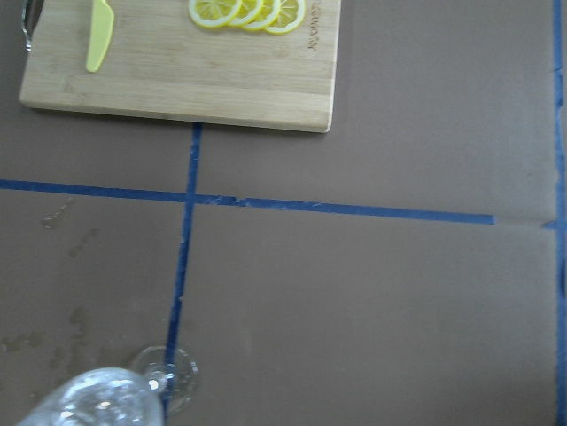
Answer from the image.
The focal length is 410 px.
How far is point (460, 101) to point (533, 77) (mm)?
89
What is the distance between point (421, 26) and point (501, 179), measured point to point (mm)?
190
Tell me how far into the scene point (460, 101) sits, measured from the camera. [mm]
441
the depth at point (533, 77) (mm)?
447
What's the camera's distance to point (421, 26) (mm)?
454
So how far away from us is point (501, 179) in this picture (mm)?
428
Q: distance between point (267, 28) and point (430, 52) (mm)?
180
